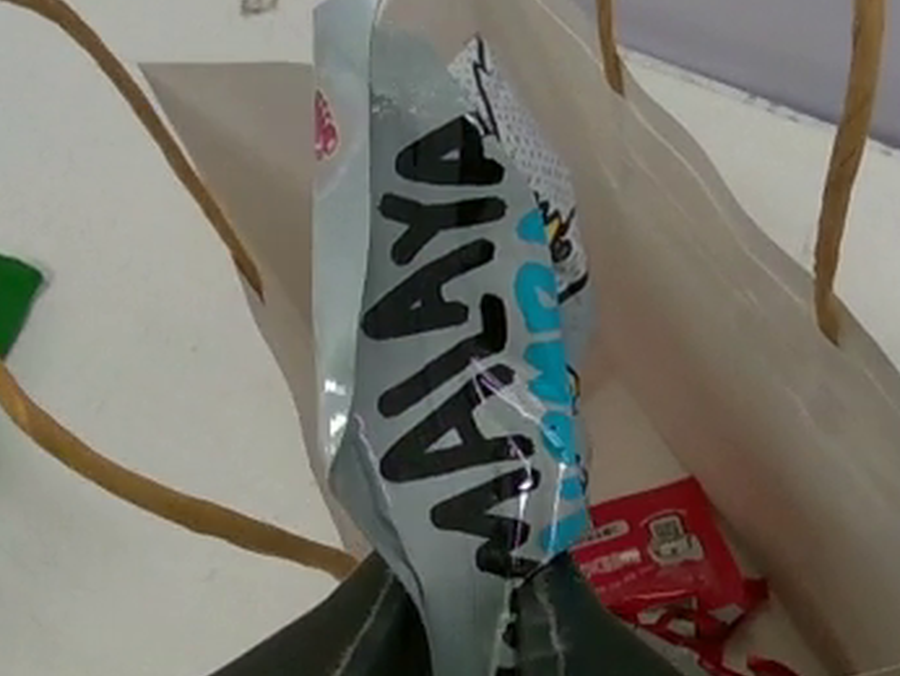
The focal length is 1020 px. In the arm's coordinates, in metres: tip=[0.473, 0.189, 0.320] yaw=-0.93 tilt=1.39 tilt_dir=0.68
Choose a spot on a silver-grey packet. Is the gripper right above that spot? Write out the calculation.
Silver-grey packet: at (440, 365)
Going straight down, the gripper lands at: (475, 544)
Offset right in the picture ≈ 0.004 m
Offset up in the picture ≈ 0.010 m
Picture right, in the arm's axes = (cos(yaw), sin(yaw)) = (cos(-0.93), sin(-0.93)) = (0.598, -0.802)
Picture up, in the arm's axes = (-sin(yaw), cos(yaw)) = (0.802, 0.598)
Move = offset right · picture right + offset up · picture up = 0.004 · (0.598, -0.802) + 0.010 · (0.802, 0.598) = (0.010, 0.003) m
Target = tip + move = (0.473, 0.189) + (0.010, 0.003) = (0.483, 0.192) m
Length of the move = √(0.010² + 0.003²) = 0.010 m
Lined up (within 0.02 m)? 0.010 < 0.02, so yes
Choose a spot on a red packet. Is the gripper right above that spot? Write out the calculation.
Red packet: at (675, 560)
Going straight down, the gripper lands at: (475, 544)
Offset right in the picture ≈ 0.017 m
Offset up in the picture ≈ 0.095 m
Picture right, in the arm's axes = (cos(yaw), sin(yaw)) = (cos(-0.93), sin(-0.93)) = (0.598, -0.802)
Picture up, in the arm's axes = (-sin(yaw), cos(yaw)) = (0.802, 0.598)
Move = offset right · picture right + offset up · picture up = 0.017 · (0.598, -0.802) + 0.095 · (0.802, 0.598) = (0.086, 0.043) m
Target = tip + move = (0.473, 0.189) + (0.086, 0.043) = (0.559, 0.232) m
Length of the move = √(0.086² + 0.043²) = 0.096 m
Lined up (within 0.02 m)? 0.096 ≥ 0.02, so no
